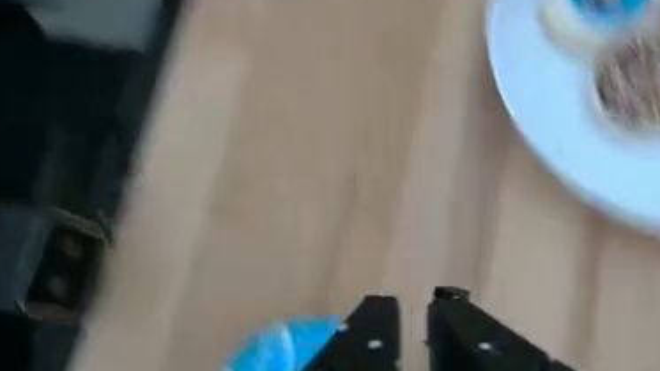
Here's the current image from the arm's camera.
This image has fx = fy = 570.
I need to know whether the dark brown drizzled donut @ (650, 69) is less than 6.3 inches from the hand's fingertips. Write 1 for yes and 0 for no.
0
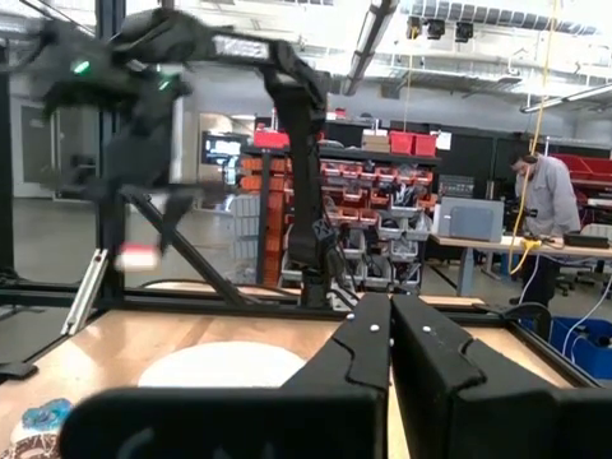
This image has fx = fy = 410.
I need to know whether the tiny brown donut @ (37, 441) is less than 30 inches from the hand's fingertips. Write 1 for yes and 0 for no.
1
